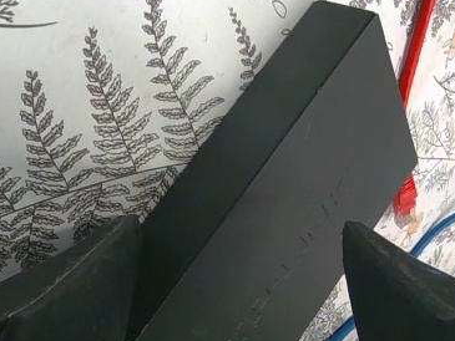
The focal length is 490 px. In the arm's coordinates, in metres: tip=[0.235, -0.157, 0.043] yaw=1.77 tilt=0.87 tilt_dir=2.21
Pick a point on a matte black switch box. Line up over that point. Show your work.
Matte black switch box: at (311, 154)
Where the gripper would land: (236, 227)
Gap right in the picture ≈ 0.033 m
Gap up in the picture ≈ 0.013 m
Picture right, in the arm's axes = (cos(yaw), sin(yaw)) = (cos(1.77), sin(1.77)) = (-0.198, 0.980)
Picture up, in the arm's axes = (-sin(yaw), cos(yaw)) = (-0.980, -0.198)
Move = gap right × picture right + gap up × picture up = 0.033 × (-0.198, 0.980) + 0.013 × (-0.980, -0.198) = (-0.019, 0.030) m
Goal = tip + move = (0.235, -0.157) + (-0.019, 0.030) = (0.216, -0.127) m
Length of the move = √((-0.019)² + 0.030²) = 0.036 m
Lined up to begin with (within 0.02 m)? 0.036 ≥ 0.02, so no
